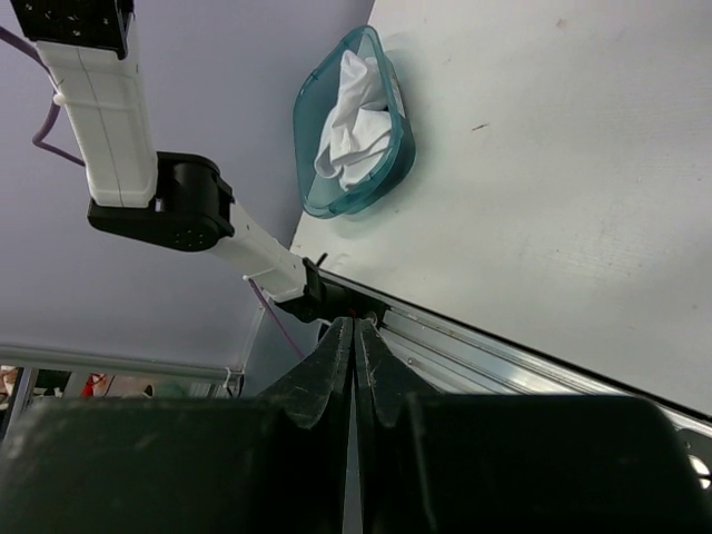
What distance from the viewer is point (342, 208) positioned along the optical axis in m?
0.75

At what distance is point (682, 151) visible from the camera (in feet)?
1.49

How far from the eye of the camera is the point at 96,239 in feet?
2.56

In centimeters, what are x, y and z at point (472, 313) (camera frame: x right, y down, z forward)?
(16.0, 6.4, 59.3)

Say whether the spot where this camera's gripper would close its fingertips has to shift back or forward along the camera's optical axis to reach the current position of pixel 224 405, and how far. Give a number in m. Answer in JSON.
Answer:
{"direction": "back", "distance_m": 0.115}

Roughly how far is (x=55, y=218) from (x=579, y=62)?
839 millimetres

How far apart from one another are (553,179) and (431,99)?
295 millimetres

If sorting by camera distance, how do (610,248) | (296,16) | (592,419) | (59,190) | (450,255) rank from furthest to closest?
(296,16), (59,190), (450,255), (610,248), (592,419)

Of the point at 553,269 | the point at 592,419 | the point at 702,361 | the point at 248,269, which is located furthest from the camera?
the point at 248,269

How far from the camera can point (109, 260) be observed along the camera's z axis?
0.80m

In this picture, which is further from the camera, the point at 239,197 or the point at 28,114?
the point at 239,197

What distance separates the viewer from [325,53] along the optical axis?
39.08 inches

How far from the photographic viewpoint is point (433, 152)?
0.72m

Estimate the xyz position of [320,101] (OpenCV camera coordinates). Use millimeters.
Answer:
(-71, -357, 954)

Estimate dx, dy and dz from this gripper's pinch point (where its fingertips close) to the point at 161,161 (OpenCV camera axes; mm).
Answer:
(-197, -127, 305)

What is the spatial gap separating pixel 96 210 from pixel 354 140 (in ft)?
1.39

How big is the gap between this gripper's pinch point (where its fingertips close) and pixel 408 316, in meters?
0.54

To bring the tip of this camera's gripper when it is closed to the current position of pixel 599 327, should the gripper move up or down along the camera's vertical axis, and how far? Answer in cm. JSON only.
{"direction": "down", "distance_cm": 4.9}

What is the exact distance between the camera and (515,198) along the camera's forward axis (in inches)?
23.08

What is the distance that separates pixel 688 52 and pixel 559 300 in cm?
30.3

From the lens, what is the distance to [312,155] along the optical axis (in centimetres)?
88.5

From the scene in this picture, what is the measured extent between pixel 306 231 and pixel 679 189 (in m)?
0.66

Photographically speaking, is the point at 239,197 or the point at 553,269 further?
the point at 239,197

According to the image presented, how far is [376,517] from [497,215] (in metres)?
0.57

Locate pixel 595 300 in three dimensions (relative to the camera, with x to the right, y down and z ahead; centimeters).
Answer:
(26.7, 3.9, 48.0)

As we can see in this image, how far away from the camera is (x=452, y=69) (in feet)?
2.42

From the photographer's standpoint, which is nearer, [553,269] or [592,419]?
[592,419]
